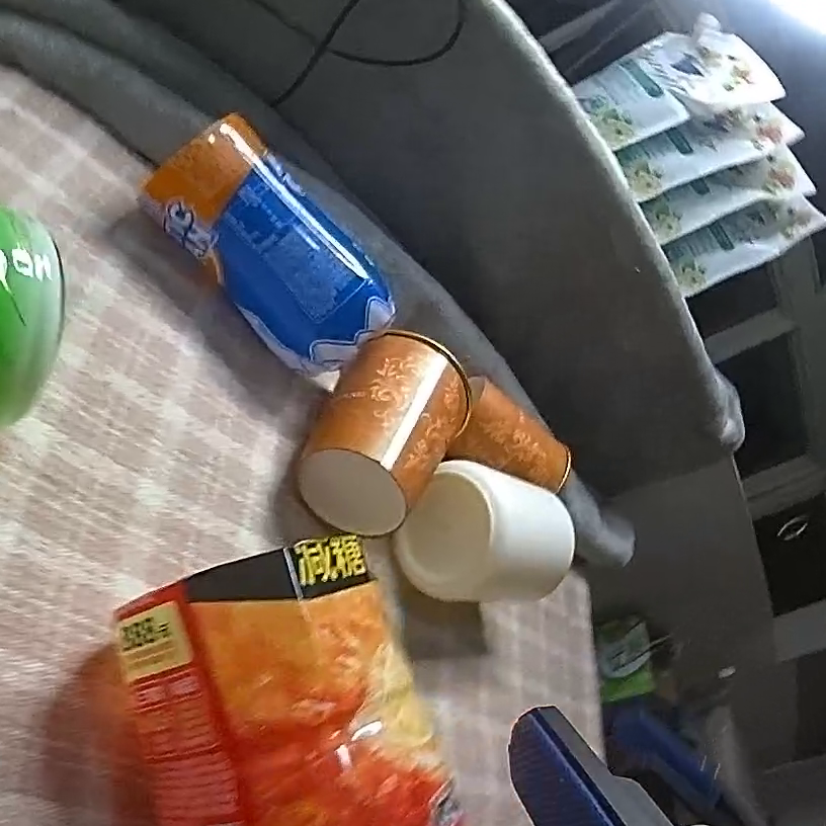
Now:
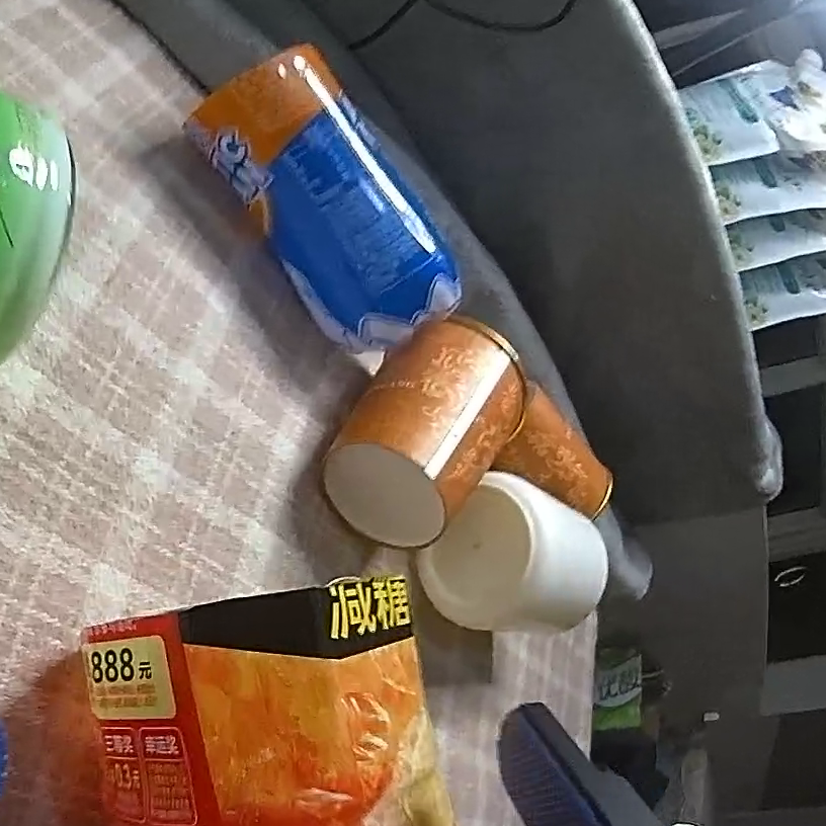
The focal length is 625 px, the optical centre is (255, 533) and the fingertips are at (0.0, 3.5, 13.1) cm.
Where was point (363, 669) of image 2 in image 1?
[331, 607]
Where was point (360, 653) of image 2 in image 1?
[326, 595]
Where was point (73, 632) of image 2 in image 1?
[102, 628]
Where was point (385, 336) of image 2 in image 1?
[334, 357]
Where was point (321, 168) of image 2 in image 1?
[257, 221]
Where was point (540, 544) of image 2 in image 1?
[499, 517]
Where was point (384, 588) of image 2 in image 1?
[340, 546]
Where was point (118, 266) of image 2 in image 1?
[100, 330]
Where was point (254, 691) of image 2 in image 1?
[248, 632]
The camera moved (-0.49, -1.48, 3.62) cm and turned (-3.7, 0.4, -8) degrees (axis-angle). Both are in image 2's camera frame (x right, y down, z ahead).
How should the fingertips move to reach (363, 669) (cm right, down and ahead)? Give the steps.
In image 1: (331, 607)
Lens distortion: small
With the camera's turn undone = (331, 607) rotated by (3.7, -0.4, 8) degrees = (318, 576)
Shift in y = 576 − 669 = -93 px
Pixels from centre = 576 − 533 = 43 px
Depth = (focal length × move down − pixels from centre × move ahead) ÷ shift = (625 × (-1.48) − 43 × 3.62) ÷ (-93) = (-925 − 155.66) ÷ (-93) = -1080.66 ÷ (-93) = 11.6 cm
Right of the camera = (x − centre x) × depth ÷ focal length = (363 − 255) × 11.6 ÷ 625 = 2.0 cm
Down from the camera = (y − centre y) × depth ÷ focal length = (669 − 533) × 11.6 ÷ 625 = 2.5 cm
Offset = (right, down, depth) − fingertips = (2.0, 2.5, 11.6) − (0.0, 3.5, 13.1) = (2.0, -1.0, -1.5) cm
If I closed now, would that point be between the fingertips? maybe
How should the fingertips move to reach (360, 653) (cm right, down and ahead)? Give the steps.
In image 1: (326, 595)
Lens distortion: small
With the camera's turn undone = (326, 595) rotated by (3.7, -0.4, 8) degrees = (315, 563)
Shift in y = 563 − 653 = -90 px
Pixels from centre = 563 − 533 = 30 px
Depth = (focal length × move down − pixels from centre × move ahead) ÷ shift = (625 × (-1.48) − 30 × 3.62) ÷ (-90) = (-925 − 108.6) ÷ (-90) = -1033.6 ÷ (-90) = 11.5 cm
Right of the camera = (x − centre x) × depth ÷ focal length = (360 − 255) × 11.5 ÷ 625 = 1.9 cm
Down from the camera = (y − centre y) × depth ÷ focal length = (653 − 533) × 11.5 ÷ 625 = 2.2 cm
Offset = (right, down, depth) − fingertips = (1.9, 2.2, 11.5) − (0.0, 3.5, 13.1) = (1.9, -1.3, -1.6) cm
If I closed now, would that point be between the fingertips? maybe
